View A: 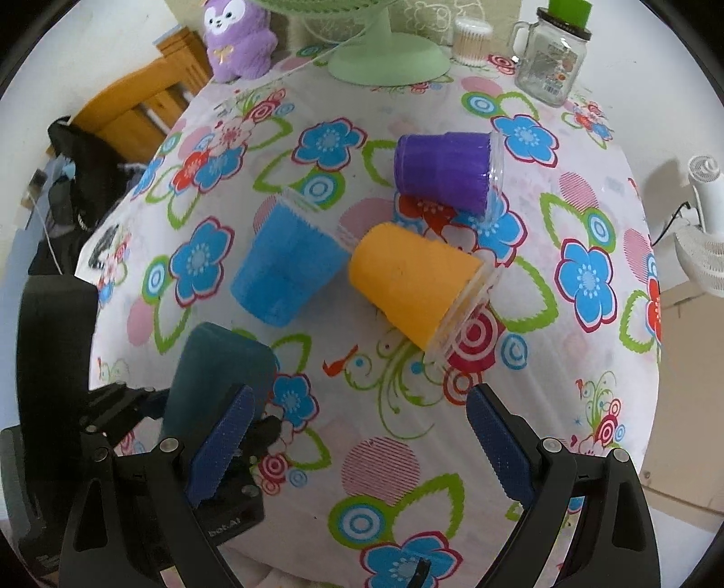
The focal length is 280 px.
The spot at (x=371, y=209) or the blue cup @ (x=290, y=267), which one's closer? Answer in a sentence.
The blue cup @ (x=290, y=267) is the nearer one.

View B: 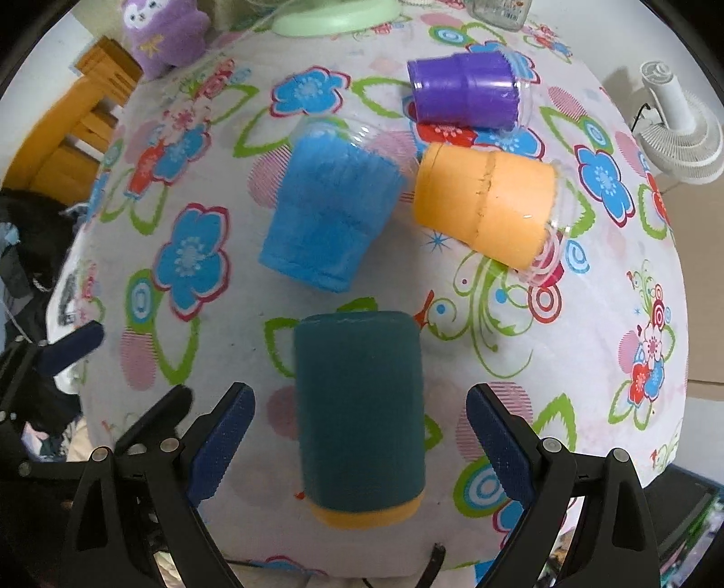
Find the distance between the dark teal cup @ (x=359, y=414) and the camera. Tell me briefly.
Approximately 113mm.

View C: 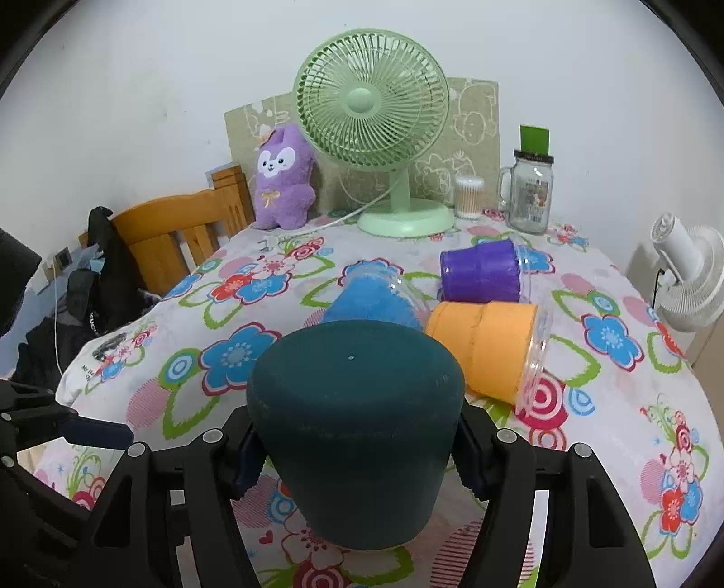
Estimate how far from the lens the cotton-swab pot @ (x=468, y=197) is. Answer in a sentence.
Its depth is about 456mm.

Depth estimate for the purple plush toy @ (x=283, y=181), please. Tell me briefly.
481mm or so.

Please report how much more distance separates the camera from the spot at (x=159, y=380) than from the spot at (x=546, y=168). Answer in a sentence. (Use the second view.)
It's 81mm farther away.

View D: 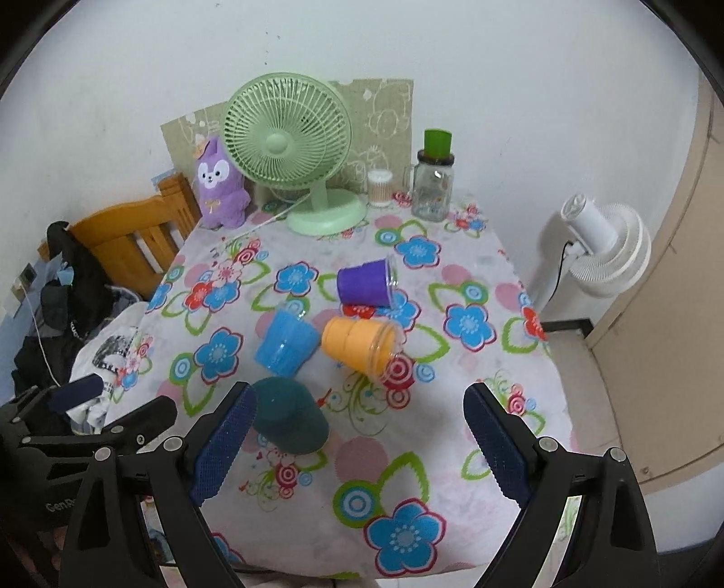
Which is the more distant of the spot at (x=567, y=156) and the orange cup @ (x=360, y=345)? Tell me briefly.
Looks like the spot at (x=567, y=156).

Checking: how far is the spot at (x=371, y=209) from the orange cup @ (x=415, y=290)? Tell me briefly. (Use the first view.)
116mm or so.

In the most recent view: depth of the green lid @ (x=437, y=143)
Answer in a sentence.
Its depth is about 433mm.

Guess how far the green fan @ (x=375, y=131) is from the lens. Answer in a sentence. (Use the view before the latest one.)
The depth is 311mm.

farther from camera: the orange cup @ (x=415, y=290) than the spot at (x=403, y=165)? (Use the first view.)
No

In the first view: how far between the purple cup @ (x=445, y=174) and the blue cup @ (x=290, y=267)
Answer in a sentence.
It's about 125mm.

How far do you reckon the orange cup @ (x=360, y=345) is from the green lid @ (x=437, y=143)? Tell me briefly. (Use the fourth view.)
Straight line: 394mm.

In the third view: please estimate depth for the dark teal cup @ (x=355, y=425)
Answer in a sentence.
The depth is 63mm.

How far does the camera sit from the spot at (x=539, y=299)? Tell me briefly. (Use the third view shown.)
Roughly 261mm.

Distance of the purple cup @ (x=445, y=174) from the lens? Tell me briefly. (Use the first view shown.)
About 174mm.

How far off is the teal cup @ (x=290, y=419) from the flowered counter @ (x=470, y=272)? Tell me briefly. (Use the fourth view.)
Best guess: 383mm.

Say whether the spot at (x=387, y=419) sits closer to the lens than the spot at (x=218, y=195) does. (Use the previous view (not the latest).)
Yes

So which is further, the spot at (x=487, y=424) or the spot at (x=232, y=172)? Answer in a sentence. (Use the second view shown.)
That's the spot at (x=232, y=172).

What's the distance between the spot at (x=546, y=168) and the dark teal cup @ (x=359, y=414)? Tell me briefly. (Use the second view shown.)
Around 152mm.

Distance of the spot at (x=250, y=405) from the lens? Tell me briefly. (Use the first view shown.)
Close to 108mm.

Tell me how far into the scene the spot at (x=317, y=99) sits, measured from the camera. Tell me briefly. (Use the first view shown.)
280mm from the camera.

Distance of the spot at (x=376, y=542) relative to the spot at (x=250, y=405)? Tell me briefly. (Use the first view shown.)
About 173mm apart.

